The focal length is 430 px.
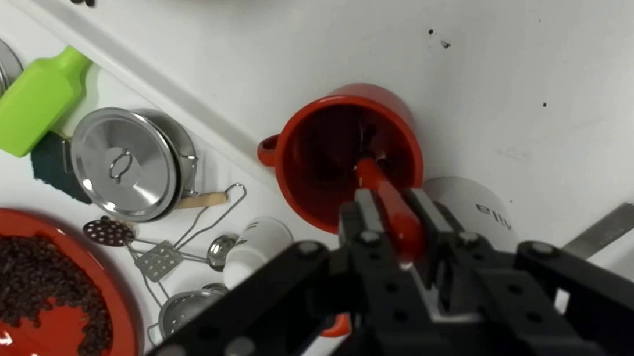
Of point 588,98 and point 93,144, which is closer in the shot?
point 588,98

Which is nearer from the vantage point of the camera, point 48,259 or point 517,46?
point 517,46

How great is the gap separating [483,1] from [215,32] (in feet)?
0.619

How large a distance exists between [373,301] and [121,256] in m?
0.379

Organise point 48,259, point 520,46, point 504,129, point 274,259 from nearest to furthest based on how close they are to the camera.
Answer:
point 274,259 → point 520,46 → point 504,129 → point 48,259

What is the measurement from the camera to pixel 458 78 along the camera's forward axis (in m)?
0.296

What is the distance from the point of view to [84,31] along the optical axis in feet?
1.075

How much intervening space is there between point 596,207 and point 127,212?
0.355 metres

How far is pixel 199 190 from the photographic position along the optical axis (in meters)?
0.368

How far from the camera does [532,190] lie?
0.314 m

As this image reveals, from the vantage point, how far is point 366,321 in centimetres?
9.7

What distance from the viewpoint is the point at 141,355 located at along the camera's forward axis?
45.1 cm

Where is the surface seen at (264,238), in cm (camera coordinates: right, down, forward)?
(-4.2, 4.8, 34.2)

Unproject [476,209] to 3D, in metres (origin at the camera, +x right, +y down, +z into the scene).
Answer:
(0.102, 0.020, 0.275)

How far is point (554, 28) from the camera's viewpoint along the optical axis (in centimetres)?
27.3

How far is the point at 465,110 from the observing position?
0.302 metres

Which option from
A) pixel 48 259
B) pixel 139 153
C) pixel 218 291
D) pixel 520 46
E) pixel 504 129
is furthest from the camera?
pixel 48 259

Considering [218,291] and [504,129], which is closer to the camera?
[504,129]

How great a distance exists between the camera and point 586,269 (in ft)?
0.376

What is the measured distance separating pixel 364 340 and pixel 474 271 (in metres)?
0.037

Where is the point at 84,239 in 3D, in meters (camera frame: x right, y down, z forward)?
(-0.226, 0.060, 0.413)

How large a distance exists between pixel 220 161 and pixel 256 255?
0.085 metres

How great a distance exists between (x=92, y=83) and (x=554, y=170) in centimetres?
36.8
